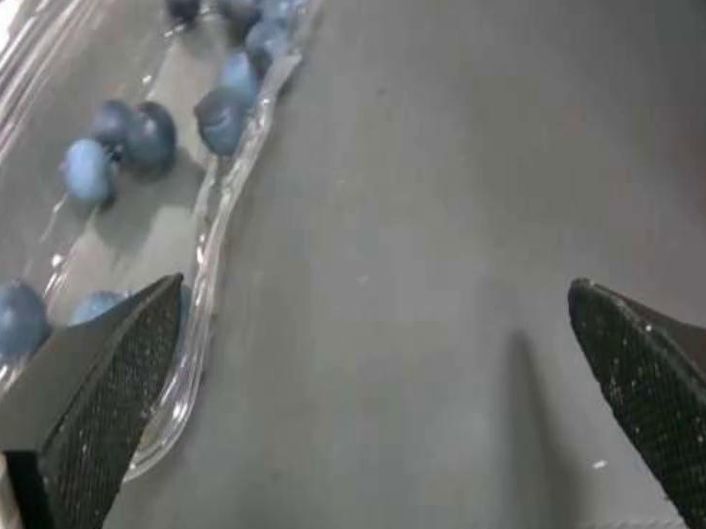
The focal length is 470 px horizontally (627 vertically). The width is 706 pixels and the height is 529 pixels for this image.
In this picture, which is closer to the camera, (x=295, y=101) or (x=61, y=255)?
(x=61, y=255)

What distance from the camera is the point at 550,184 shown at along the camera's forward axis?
0.549ft

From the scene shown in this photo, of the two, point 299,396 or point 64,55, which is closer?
point 299,396

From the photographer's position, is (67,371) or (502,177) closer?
(67,371)

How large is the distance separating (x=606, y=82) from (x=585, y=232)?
0.062 m

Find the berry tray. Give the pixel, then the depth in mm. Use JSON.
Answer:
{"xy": [103, 163], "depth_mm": 174}

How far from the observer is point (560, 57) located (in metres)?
0.199

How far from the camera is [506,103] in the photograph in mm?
189

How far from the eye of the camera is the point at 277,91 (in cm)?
20.4

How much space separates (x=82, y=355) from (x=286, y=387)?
0.065 metres

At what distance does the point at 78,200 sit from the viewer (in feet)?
0.597

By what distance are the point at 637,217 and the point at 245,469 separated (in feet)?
0.455

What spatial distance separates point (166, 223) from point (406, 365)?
0.099 m

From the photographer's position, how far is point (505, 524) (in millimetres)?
117

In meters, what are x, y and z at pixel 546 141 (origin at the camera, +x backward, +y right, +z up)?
(-0.177, 0.072, 0.035)

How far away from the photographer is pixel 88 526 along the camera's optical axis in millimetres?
78

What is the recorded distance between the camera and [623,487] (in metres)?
0.119

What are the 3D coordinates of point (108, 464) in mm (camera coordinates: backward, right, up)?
(-84, -45, -28)
